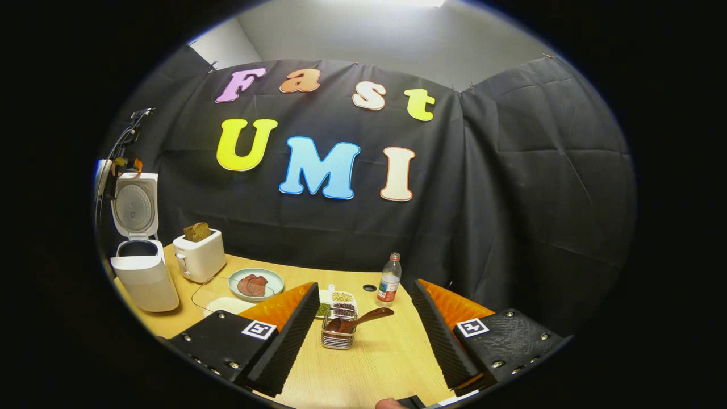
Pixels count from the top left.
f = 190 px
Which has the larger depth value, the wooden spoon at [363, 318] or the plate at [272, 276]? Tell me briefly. That would be the plate.
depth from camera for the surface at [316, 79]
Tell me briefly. I'd say 32.2 inches.
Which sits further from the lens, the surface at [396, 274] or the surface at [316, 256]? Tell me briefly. The surface at [316, 256], I'd say.
